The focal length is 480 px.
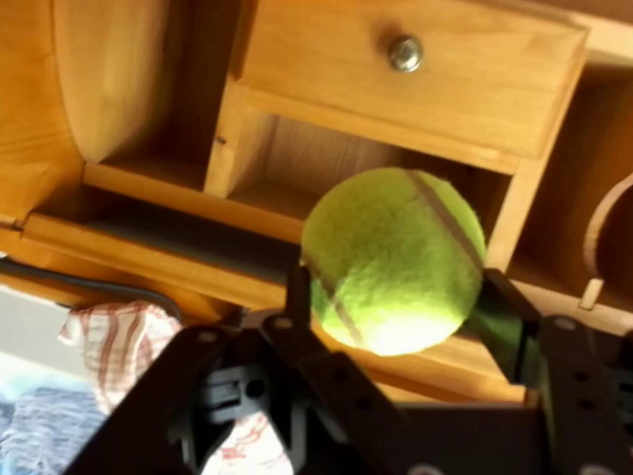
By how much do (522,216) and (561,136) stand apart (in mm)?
167

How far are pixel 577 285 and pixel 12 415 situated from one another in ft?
2.382

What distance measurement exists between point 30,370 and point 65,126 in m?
0.478

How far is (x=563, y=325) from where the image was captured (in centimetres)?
12.5

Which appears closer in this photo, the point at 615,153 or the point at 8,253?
the point at 8,253

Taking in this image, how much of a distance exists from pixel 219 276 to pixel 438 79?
192 mm

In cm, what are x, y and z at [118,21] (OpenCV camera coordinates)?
(-13.9, -15.2, 33.7)

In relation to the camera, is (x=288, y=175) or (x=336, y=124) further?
(x=288, y=175)

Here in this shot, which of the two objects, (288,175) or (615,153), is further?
(288,175)

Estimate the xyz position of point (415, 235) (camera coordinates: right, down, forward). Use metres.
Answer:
(0.030, -0.001, 0.150)

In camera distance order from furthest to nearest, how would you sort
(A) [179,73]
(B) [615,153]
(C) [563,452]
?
(A) [179,73]
(B) [615,153]
(C) [563,452]

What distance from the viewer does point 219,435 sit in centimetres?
11.5

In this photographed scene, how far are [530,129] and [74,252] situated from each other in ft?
1.023

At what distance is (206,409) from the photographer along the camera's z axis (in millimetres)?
111

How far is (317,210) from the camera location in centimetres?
17.0

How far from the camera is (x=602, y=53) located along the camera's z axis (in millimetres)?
320

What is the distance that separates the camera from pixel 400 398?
343 mm

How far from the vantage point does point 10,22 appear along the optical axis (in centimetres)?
25.8

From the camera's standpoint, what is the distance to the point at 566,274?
37.9 cm

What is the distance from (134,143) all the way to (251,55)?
0.487ft

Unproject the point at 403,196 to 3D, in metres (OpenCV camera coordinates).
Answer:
(0.028, -0.013, 0.157)

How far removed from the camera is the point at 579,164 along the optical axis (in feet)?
1.351

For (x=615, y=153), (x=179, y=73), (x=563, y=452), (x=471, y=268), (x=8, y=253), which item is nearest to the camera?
(x=563, y=452)
